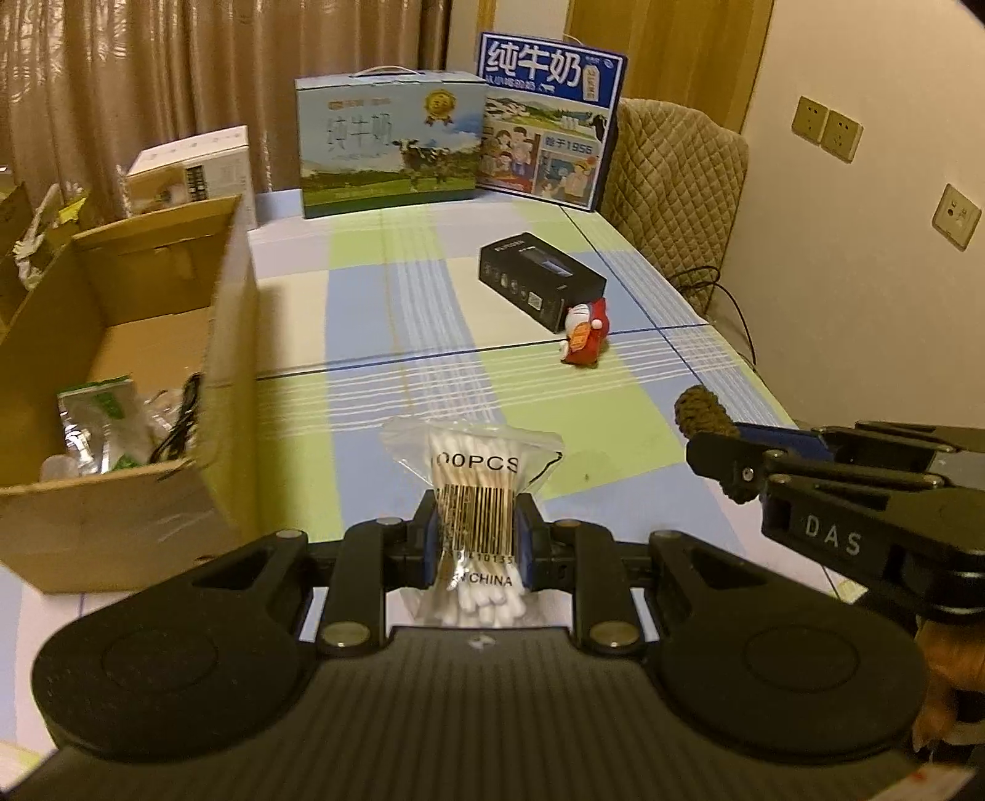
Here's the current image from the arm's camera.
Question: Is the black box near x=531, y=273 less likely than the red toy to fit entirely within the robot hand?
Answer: yes

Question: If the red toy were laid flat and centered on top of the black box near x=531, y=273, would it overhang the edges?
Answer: no

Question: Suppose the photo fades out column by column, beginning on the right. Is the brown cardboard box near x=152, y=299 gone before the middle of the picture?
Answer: no

